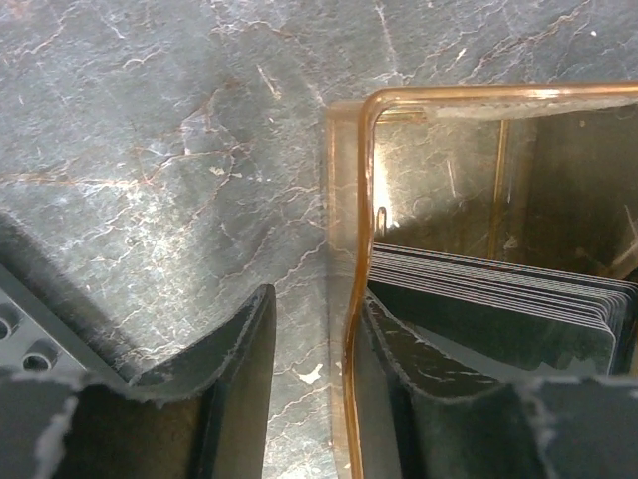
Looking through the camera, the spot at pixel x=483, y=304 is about 12.8 centimeters away.
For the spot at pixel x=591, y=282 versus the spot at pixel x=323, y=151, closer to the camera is the spot at pixel x=591, y=282.
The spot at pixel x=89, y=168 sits 14.0 centimeters from the camera.
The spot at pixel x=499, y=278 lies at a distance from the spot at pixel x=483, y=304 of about 1.0 centimeters.
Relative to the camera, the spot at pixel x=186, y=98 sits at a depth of 13.8 centimeters.
